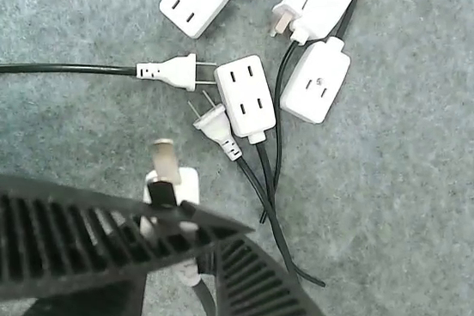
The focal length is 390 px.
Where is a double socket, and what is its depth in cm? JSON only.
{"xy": [247, 95], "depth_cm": 25.7}
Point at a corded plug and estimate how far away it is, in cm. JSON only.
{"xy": [169, 71], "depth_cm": 25.3}
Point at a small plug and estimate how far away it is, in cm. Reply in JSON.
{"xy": [214, 124], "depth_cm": 26.5}
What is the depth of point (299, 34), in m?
0.257
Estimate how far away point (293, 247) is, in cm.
28.8
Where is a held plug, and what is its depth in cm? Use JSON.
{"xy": [171, 189], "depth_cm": 11.2}
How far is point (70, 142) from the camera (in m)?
0.263
